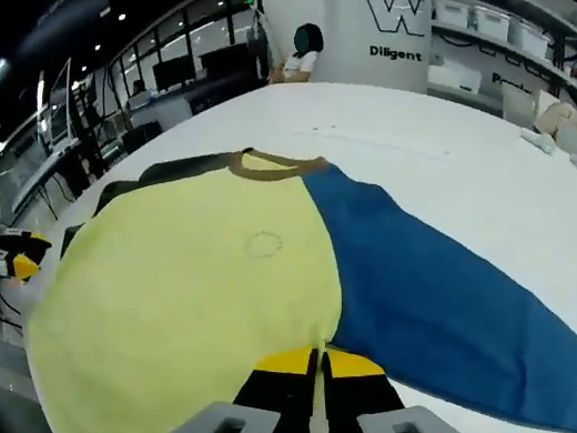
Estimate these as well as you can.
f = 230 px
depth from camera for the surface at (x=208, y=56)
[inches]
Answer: Maybe 109.9 inches.
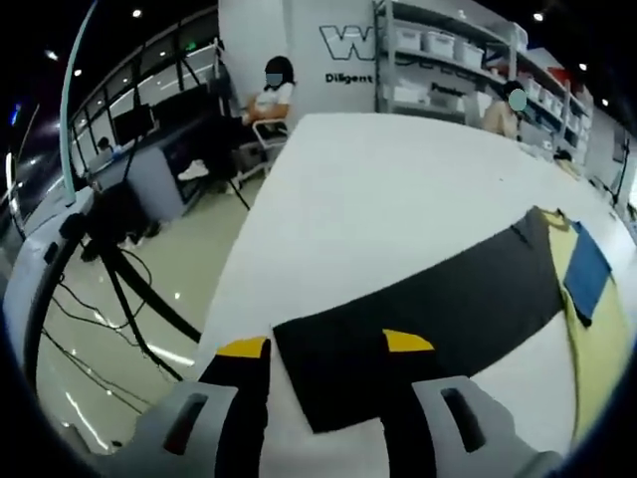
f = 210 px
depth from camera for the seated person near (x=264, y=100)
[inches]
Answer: Maybe 55.4 inches.
